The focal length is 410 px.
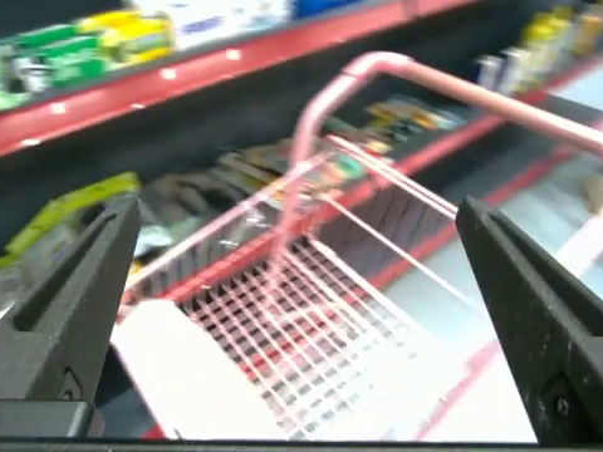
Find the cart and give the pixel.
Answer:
(367, 290)

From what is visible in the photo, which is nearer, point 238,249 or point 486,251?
point 486,251

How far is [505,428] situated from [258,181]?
0.95 m

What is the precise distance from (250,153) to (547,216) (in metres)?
1.36

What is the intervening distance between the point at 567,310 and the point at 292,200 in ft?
2.12

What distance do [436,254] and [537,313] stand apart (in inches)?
61.82

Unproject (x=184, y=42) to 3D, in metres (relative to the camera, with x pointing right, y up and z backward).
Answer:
(-0.168, 0.260, -0.570)

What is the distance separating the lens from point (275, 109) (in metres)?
1.12

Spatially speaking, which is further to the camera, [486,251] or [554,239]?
[554,239]

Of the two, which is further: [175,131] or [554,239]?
[554,239]

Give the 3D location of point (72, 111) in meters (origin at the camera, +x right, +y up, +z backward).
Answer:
(-0.287, 0.144, -0.491)

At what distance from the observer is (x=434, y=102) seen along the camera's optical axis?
1.33 meters

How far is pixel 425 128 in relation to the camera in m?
1.20

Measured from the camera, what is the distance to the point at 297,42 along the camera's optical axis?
2.186ft

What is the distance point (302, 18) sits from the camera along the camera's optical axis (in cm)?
68.3

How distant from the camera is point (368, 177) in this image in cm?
102.7

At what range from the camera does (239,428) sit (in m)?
0.40

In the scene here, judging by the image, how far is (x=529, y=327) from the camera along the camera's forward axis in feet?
0.32
